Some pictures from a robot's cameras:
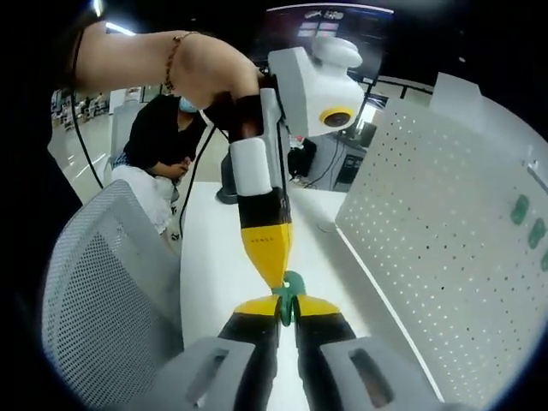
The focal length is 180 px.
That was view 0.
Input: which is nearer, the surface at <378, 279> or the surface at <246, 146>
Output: the surface at <246, 146>
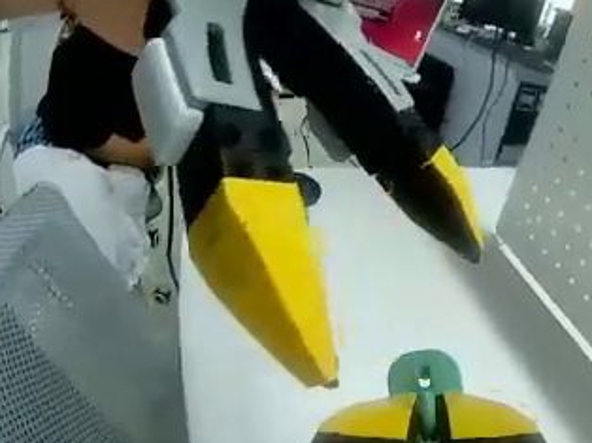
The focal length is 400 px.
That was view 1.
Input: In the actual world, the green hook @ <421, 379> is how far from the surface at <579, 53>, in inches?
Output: 15 inches
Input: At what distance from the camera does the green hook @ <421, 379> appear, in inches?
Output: 5 inches
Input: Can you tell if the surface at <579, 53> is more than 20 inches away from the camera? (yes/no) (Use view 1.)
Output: no
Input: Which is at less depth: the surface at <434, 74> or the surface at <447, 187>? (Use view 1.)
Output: the surface at <447, 187>
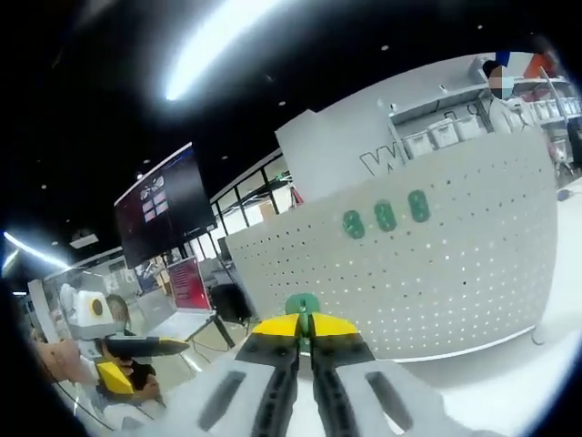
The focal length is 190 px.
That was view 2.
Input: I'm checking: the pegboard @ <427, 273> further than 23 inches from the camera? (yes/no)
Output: no
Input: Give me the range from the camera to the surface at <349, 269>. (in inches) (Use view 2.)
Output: 12 inches
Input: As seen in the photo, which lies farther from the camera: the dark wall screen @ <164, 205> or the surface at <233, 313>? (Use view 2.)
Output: the surface at <233, 313>
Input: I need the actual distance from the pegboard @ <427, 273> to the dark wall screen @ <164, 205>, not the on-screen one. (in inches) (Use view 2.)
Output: 33 inches
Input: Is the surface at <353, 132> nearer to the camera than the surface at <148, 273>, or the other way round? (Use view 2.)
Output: the surface at <353, 132>
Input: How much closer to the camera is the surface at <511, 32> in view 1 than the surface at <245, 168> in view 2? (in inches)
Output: 76 inches
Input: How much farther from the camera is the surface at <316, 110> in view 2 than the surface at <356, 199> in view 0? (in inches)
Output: 92 inches
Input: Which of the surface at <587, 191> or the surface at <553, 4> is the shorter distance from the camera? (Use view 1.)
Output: the surface at <587, 191>
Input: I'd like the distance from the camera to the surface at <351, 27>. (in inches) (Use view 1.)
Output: 6 inches
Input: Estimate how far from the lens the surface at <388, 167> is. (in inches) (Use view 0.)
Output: 13 inches
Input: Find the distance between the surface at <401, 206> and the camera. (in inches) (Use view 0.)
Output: 12 inches
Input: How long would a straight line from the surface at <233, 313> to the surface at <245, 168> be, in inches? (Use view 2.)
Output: 126 inches
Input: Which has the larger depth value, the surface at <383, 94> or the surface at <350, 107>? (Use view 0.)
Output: the surface at <383, 94>
